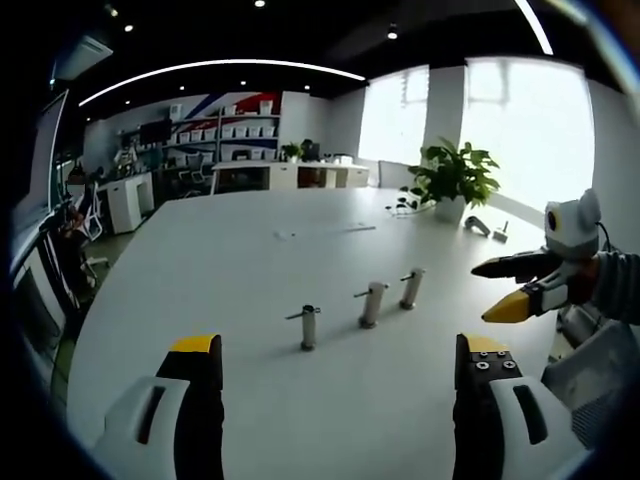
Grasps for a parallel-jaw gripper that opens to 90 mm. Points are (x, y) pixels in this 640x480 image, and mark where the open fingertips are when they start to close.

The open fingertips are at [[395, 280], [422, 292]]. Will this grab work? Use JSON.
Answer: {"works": true}

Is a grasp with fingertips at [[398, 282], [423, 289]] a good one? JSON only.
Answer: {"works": true}

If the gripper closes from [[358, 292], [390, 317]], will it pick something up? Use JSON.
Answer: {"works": true}

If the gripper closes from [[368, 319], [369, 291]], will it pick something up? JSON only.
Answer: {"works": true}

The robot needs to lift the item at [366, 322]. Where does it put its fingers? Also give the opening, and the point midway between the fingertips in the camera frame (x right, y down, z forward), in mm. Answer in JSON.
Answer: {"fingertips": [[346, 300], [394, 308]], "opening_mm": 63, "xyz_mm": [47, 77, 264]}

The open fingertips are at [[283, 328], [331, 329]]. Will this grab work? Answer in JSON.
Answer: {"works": true}

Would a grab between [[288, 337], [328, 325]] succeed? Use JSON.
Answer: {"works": true}

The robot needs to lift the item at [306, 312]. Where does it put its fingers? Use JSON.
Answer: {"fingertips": [[285, 328], [328, 327]]}

